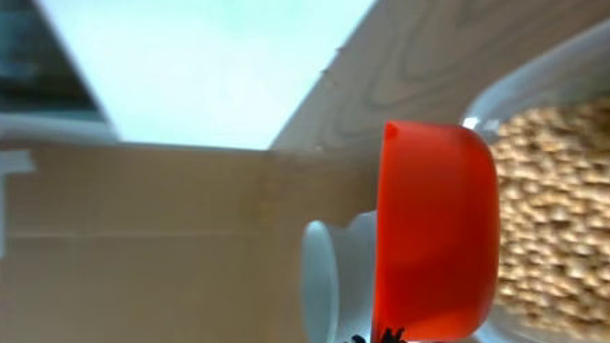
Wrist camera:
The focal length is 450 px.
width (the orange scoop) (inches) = 1
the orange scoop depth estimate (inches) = 4
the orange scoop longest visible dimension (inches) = 2
